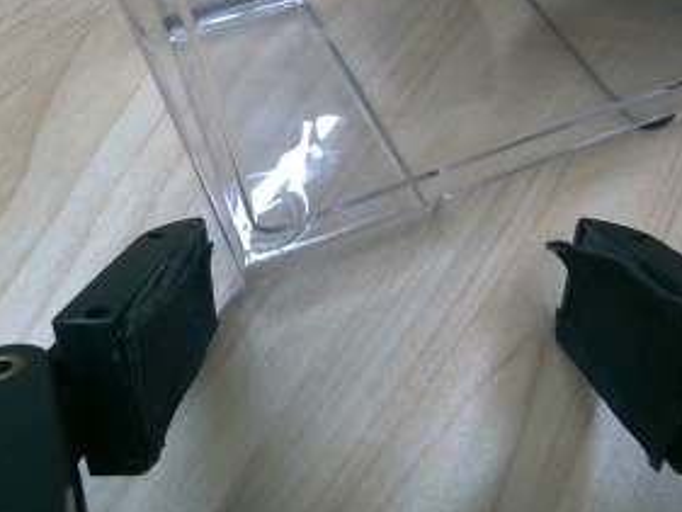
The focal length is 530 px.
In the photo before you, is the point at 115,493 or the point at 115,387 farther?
the point at 115,493

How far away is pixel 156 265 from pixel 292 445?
41mm

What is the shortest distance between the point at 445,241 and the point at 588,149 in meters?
0.044

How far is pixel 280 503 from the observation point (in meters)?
0.090

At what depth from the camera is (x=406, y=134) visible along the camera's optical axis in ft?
0.414

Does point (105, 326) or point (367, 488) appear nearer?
point (105, 326)

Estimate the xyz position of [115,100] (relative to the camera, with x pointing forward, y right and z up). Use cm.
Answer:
(13.2, -5.6, 3.8)

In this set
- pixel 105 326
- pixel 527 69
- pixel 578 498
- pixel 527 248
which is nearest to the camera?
pixel 105 326

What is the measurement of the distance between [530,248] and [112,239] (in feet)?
0.294

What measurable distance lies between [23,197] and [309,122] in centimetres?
6.7

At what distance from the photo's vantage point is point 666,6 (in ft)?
0.480

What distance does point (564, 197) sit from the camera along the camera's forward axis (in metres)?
0.118

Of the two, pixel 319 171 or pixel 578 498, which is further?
pixel 319 171

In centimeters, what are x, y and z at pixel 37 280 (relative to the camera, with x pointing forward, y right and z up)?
(11.0, -6.3, -0.5)

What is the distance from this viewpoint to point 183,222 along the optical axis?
92 millimetres

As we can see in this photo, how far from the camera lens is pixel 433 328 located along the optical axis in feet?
0.342

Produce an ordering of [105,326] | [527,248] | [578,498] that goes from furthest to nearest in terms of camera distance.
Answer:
1. [527,248]
2. [578,498]
3. [105,326]

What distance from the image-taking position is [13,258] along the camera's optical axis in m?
0.113

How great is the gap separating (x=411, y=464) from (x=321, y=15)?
0.117 metres

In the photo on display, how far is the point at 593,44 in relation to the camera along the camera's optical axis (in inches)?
5.49

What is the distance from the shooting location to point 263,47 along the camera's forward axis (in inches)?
5.51

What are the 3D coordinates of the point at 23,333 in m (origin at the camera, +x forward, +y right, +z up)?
(0.105, -0.063, -0.015)

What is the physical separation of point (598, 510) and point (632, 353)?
33 mm
